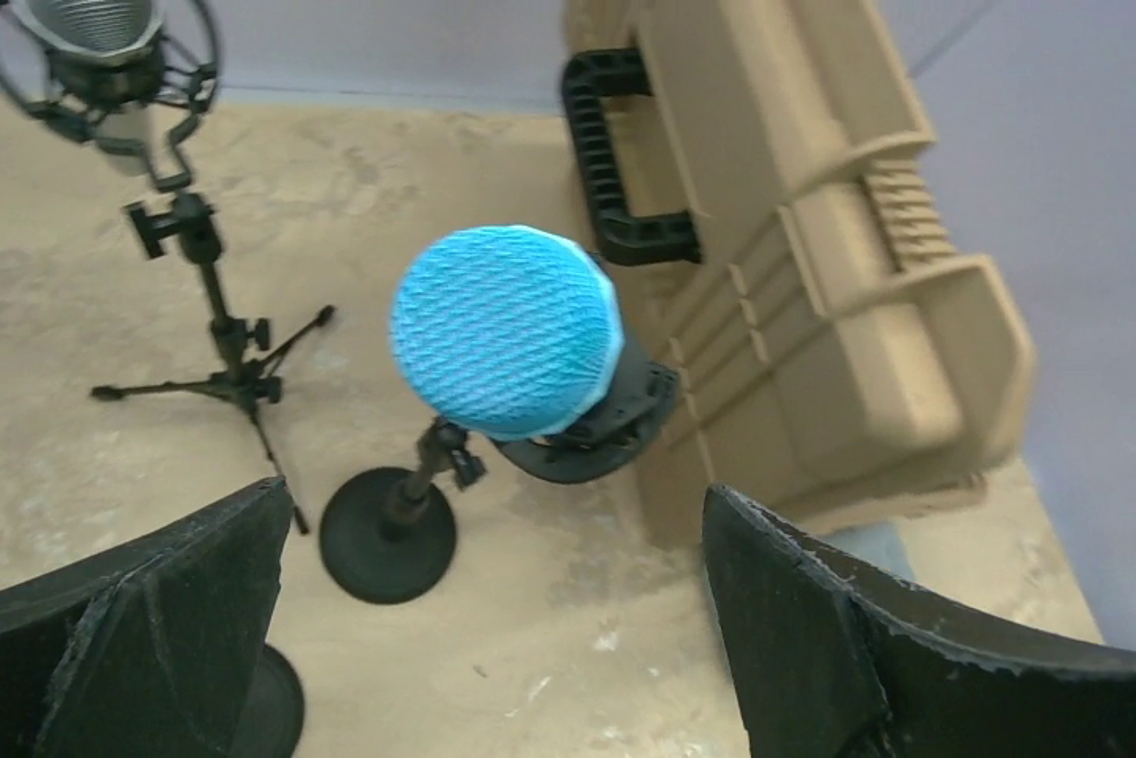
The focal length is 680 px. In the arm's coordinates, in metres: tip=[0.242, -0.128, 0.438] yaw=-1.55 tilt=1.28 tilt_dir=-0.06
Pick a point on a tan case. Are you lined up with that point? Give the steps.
Tan case: pixel (837, 330)
Where the gripper would land if lowered vertically: (377, 639)
Gap right in the picture ≈ 0.142 m
Gap up in the picture ≈ 0.086 m
Picture right, in the arm's axes = (cos(yaw), sin(yaw)) = (cos(-1.55), sin(-1.55)) = (0.021, -1.000)
Picture up, in the arm's axes = (-sin(yaw), cos(yaw)) = (1.000, 0.021)
Move = gap right × picture right + gap up × picture up = 0.142 × (0.021, -1.000) + 0.086 × (1.000, 0.021) = (0.089, -0.140) m
New position = tip + move = (0.242, -0.128) + (0.089, -0.140) = (0.331, -0.268) m
Length of the move = √(0.089² + (-0.140)²) = 0.166 m
Lined up (within 0.02 m)? 0.166 ≥ 0.02, so no
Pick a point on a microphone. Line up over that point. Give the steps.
Microphone: pixel (530, 371)
Where the gripper would land if lowered vertically: (377, 639)
Gap right in the picture ≈ 0.000 m
Gap up in the picture ≈ 0.018 m
Picture right, in the arm's axes = (cos(yaw), sin(yaw)) = (cos(-1.55), sin(-1.55)) = (0.021, -1.000)
Picture up, in the arm's axes = (-sin(yaw), cos(yaw)) = (1.000, 0.021)
Move = gap right × picture right + gap up × picture up = 0.000 × (0.021, -1.000) + 0.018 × (1.000, 0.021) = (0.018, 0.000) m
New position = tip + move = (0.242, -0.128) + (0.018, 0.000) = (0.260, -0.128) m
Length of the move = √(0.018² + 0.000²) = 0.018 m
Lined up already (within 0.02 m)? 0.018 < 0.02, so yes
